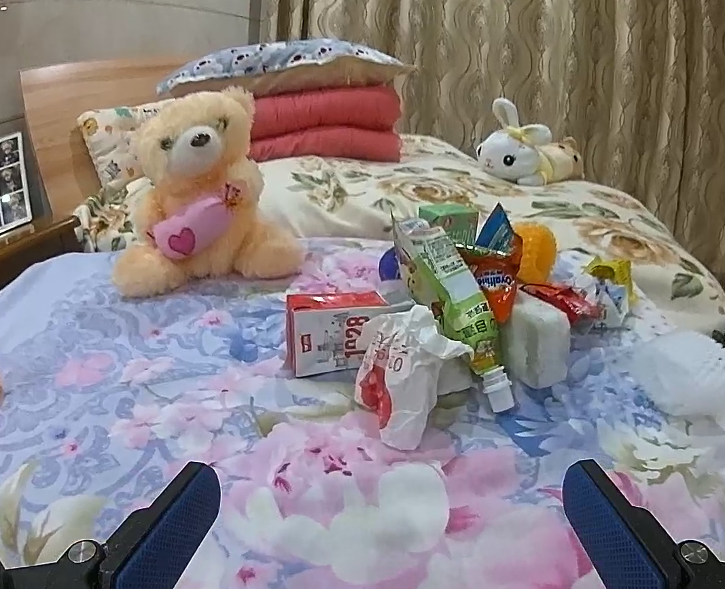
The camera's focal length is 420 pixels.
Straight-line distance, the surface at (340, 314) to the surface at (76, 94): 122 cm.
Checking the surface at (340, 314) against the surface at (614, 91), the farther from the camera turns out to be the surface at (614, 91).
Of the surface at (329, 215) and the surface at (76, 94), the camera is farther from the surface at (76, 94).
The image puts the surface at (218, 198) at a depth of 38 cm.
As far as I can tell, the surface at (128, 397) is 25 cm from the camera.
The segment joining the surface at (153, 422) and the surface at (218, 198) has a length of 23 cm.
